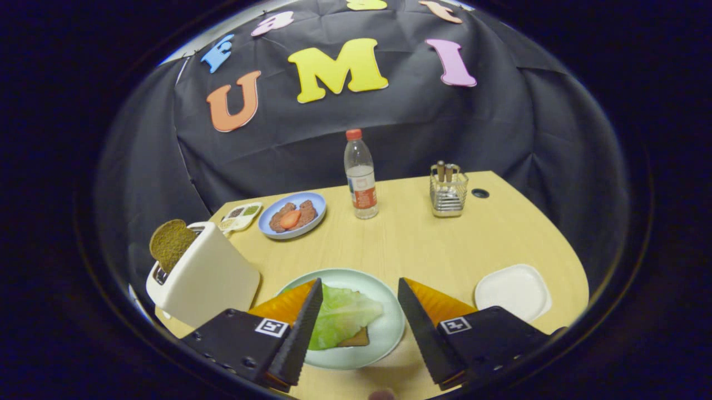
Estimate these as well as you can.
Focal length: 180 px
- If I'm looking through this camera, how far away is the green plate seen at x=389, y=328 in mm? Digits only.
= 182
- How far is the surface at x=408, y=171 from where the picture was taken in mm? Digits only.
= 734
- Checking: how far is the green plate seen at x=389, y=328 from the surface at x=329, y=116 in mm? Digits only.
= 744
